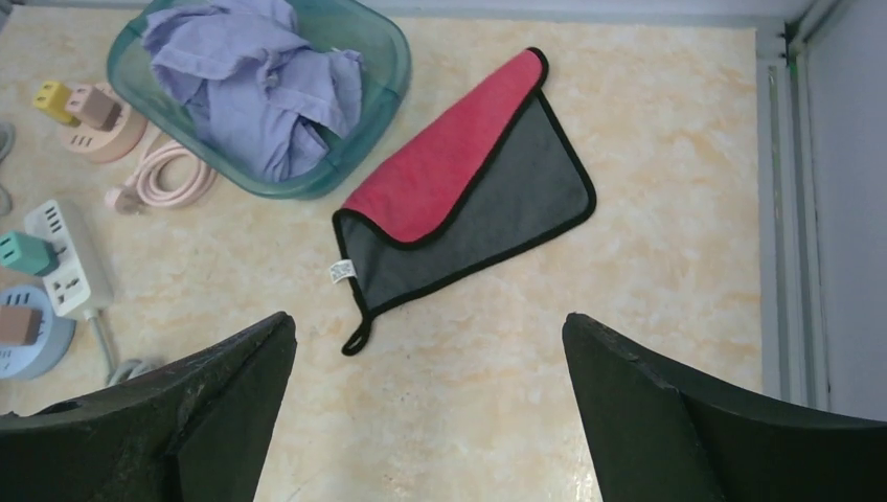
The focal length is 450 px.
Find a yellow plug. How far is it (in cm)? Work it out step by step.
Pixel: (53, 94)
Opposite edges: (51, 117), (69, 90)
Size in pixels = √((69 - 51)² + (117 - 90)²) = 32 px
Real size ≈ 4.2 cm
Distance = focal length · real size / size in pixels = 450 · 4.2 / 32 = 59.1 cm
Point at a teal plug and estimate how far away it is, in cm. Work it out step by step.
Pixel: (26, 251)
Opposite edges: (22, 272), (33, 237)
Size in pixels = √((33 - 22)² + (272 - 237)²) = 37 px
Real size ≈ 4.1 cm
Distance = focal length · real size / size in pixels = 450 · 4.1 / 37 = 49.9 cm
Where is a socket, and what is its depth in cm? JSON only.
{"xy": [75, 282], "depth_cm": 52.1}
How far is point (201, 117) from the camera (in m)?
0.542
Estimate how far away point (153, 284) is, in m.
0.542
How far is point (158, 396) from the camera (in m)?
0.076
